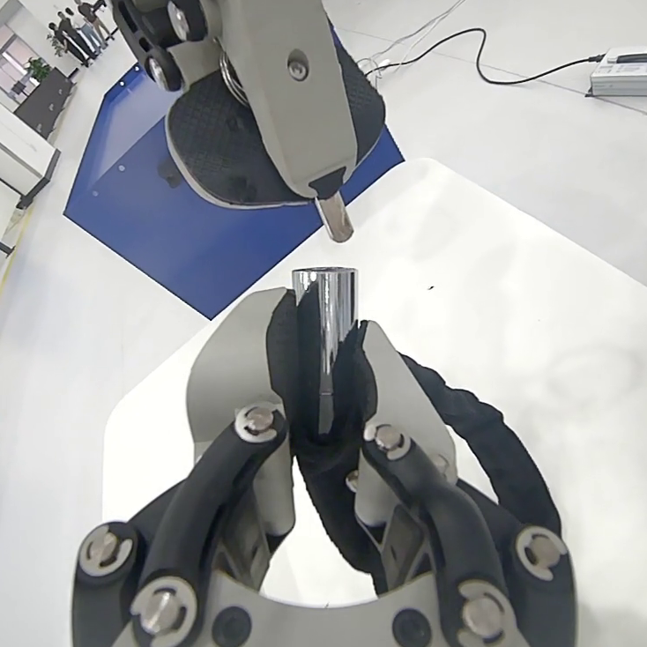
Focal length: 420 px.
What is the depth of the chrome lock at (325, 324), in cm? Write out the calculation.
Real span ≈ 4.7 cm
Opposite edges: (324, 266), (327, 431)
Span in pixels = √((327 - 324)² + (431 - 266)²) = 165 px
Distance = focal length × real span / span in pixels = 420 × 4.7 / 165 = 12.0 cm
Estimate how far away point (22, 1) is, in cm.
521.3
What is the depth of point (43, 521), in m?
1.650
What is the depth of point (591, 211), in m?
1.063
